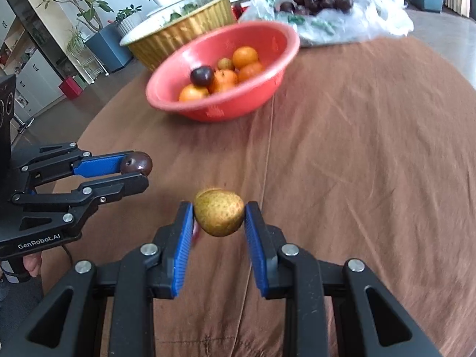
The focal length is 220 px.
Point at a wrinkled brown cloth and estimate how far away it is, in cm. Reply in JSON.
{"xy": [376, 156], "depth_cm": 15.6}
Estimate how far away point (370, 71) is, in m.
0.22
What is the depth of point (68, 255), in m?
0.22
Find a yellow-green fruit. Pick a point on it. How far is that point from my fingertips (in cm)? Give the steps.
Where the fingertips would meet: at (220, 213), depth: about 12.9 cm
Yellow-green fruit: at (218, 210), depth: about 11.2 cm
Ahead = object depth - fingertip depth = 11.2 - 12.9 = -1.7 cm
Right of the fingertips: about -0.1 cm
Down from the fingertips: about -0.6 cm
Distance = sqrt(ahead^2 + right^2 + down^2) = sqrt((-1.7)^2 + (-0.1)^2 + (-0.6)^2) = 1.8 cm
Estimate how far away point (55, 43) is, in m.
2.19
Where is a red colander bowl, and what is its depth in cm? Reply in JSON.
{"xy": [276, 42], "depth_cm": 25.9}
